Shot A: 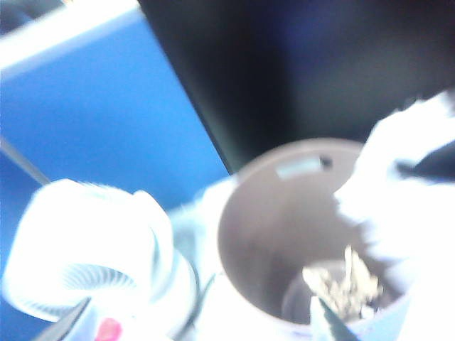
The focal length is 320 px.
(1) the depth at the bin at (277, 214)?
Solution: Approximately 434 mm.
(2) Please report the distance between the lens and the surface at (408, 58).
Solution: The surface at (408, 58) sits about 441 mm away.
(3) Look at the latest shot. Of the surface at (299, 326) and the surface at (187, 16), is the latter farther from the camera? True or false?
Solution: True
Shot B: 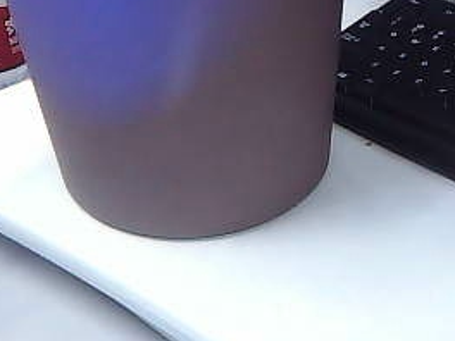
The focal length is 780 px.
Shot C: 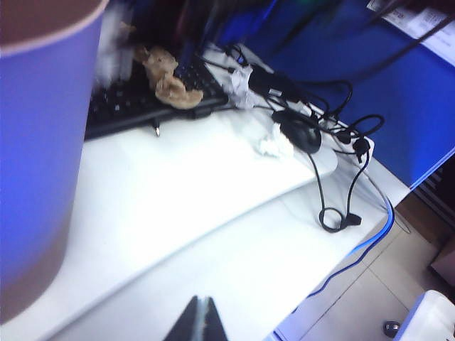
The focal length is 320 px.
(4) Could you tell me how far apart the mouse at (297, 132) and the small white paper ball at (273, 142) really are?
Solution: About 46 mm.
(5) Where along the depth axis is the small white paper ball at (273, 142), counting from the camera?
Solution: Maybe 568 mm.
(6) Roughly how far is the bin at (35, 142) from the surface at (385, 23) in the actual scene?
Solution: roughly 714 mm
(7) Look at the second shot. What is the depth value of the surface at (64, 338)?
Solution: Close to 443 mm.
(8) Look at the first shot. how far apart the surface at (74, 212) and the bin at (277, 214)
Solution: About 298 mm.
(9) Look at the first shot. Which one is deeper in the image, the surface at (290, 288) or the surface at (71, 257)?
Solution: The surface at (290, 288), it's more distant.
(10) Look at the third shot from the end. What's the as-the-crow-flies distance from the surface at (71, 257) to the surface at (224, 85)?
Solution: About 304 mm.
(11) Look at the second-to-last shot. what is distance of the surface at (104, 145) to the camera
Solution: Its depth is about 407 mm.
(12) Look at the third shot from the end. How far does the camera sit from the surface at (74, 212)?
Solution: Approximately 479 mm.
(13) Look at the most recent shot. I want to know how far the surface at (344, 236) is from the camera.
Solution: I'd estimate 554 mm.
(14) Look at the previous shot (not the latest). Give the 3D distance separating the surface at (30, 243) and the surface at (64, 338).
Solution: I get 58 mm.
